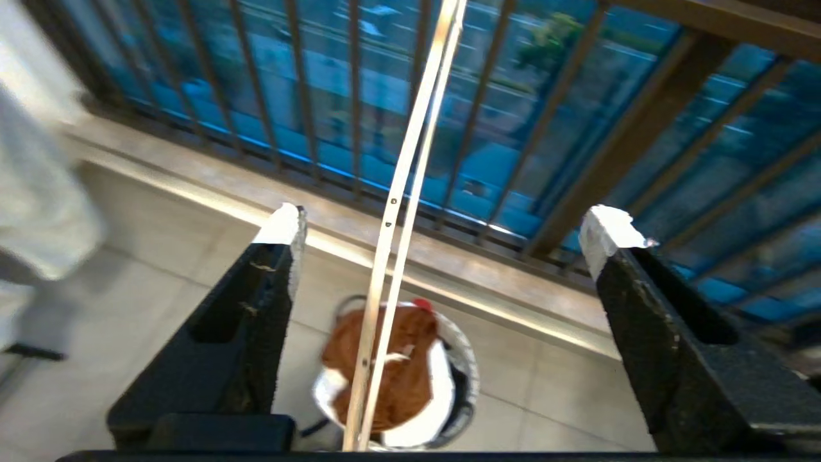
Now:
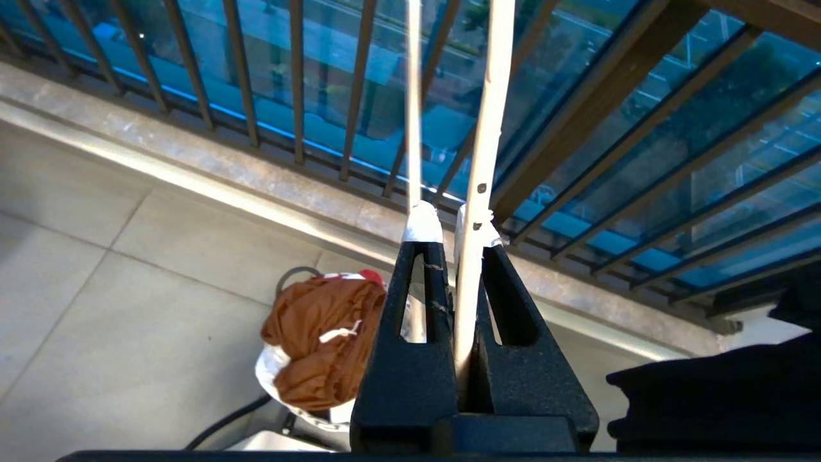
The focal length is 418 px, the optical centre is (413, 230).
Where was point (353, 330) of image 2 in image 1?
[406, 355]
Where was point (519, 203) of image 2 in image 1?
[566, 234]
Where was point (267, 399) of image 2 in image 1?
[324, 422]
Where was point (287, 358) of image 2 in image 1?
[344, 381]
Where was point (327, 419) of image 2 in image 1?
[380, 442]
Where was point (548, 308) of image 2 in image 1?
[604, 341]
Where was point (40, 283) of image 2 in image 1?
[133, 309]
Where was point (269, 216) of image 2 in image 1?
[328, 249]
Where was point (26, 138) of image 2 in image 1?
[129, 184]
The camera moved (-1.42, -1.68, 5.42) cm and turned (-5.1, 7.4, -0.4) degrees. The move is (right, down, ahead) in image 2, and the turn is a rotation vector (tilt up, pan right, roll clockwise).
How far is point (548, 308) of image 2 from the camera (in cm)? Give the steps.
Match in image 1: (604, 341)
Lens distortion: small
With the camera's turn undone = (604, 341) rotated by (5.1, -7.4, 0.4) degrees = (539, 299)
Shift in x = 539 - 548 = -9 px, too small to triangulate
Estimated depth ~ 132.5 cm
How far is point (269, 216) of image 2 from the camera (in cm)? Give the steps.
Match in image 1: (328, 249)
Lens distortion: small
With the camera's turn undone = (328, 249) rotated by (5.1, -7.4, 0.4) degrees = (270, 211)
Shift in y = 211 - 216 = -5 px, too small to triangulate
Estimated depth ~ 129.5 cm
